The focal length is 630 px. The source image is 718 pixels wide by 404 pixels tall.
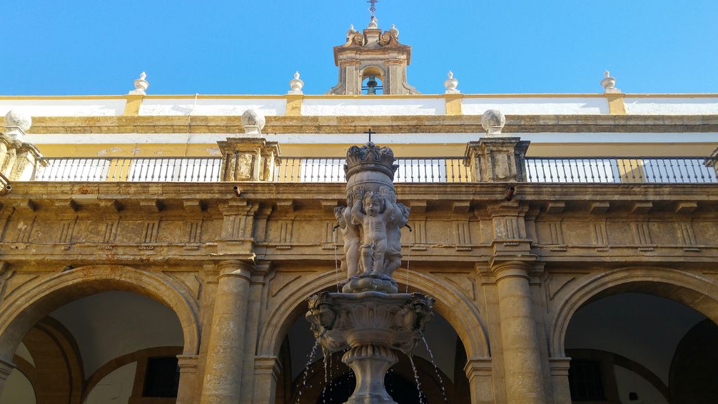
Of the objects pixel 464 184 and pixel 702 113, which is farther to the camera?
pixel 702 113

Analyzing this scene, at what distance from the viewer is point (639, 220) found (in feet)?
33.7

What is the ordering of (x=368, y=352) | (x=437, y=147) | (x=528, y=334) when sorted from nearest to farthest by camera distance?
(x=368, y=352) → (x=528, y=334) → (x=437, y=147)

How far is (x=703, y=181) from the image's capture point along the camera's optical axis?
36.4 feet

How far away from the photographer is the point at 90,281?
1019cm

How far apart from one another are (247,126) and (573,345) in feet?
25.8

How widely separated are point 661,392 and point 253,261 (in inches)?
345

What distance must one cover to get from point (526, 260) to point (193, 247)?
5286 mm

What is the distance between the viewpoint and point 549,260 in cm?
991

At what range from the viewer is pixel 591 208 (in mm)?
10173

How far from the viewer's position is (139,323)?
12949mm

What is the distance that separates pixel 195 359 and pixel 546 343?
5.23 m

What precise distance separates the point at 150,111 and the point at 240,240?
670 centimetres

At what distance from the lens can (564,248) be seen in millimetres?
10040

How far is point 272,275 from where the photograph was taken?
400 inches

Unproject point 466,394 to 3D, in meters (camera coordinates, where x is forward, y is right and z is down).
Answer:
(12.78, 2.17, 3.89)

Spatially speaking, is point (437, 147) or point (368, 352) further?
point (437, 147)

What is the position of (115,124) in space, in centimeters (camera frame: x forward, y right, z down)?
(1462, -565, -180)

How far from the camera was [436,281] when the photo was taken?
9982mm

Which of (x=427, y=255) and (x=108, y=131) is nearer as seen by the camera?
(x=427, y=255)

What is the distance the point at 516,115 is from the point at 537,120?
1.63ft

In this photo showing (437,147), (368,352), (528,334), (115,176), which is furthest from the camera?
(437,147)

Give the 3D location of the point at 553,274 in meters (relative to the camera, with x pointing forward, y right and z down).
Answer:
(10.05, 3.09, 1.15)
